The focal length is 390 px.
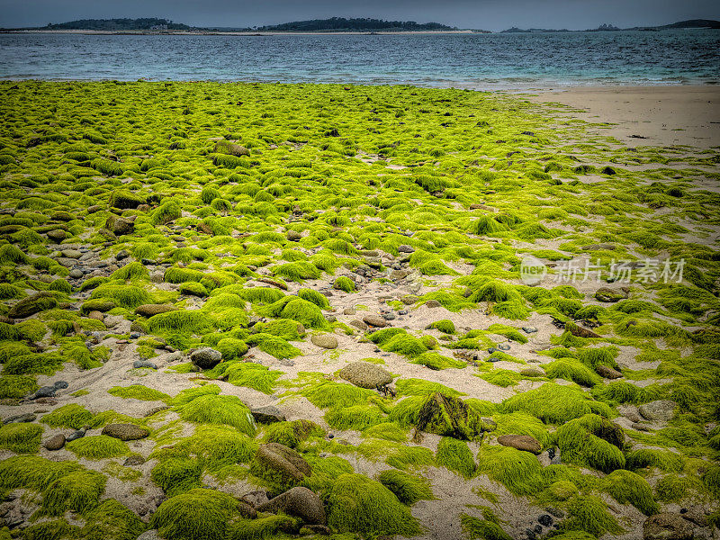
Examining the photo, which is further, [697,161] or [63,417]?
[697,161]

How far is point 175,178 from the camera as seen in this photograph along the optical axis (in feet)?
35.6

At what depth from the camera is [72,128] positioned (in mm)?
15578

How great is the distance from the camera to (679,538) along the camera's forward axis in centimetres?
265

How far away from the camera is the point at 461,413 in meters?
3.80

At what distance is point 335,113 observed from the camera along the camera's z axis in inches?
818

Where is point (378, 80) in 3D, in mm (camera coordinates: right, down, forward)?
(1715, -17608, 36156)

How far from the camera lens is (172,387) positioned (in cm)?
426

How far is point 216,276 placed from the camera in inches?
252

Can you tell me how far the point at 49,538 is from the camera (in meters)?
2.56

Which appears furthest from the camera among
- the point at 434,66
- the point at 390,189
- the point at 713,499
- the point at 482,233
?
the point at 434,66

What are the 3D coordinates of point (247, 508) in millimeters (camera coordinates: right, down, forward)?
(-825, 1759, 2863)

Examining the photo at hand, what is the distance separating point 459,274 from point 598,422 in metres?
3.55

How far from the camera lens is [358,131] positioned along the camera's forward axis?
17.1 m

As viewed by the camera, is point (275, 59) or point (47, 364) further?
point (275, 59)

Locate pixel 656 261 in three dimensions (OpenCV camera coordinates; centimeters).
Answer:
(525, -15, 689)

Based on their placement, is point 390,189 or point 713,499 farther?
point 390,189

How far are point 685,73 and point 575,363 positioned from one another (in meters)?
40.9

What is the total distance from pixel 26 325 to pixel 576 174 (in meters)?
12.9

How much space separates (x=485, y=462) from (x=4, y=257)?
791 centimetres

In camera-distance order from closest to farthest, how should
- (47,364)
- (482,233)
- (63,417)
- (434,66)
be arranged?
1. (63,417)
2. (47,364)
3. (482,233)
4. (434,66)

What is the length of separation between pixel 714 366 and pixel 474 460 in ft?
10.3

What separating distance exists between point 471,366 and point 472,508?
1.90 meters
